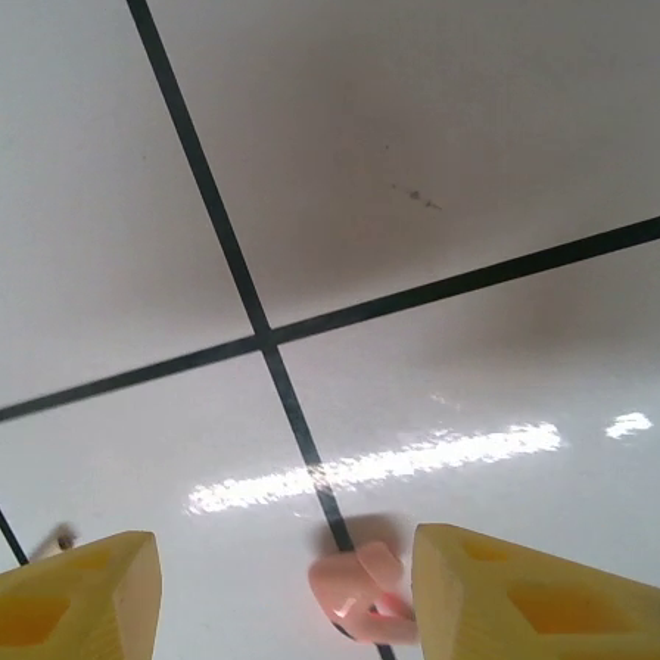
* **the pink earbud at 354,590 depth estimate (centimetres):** 13.8
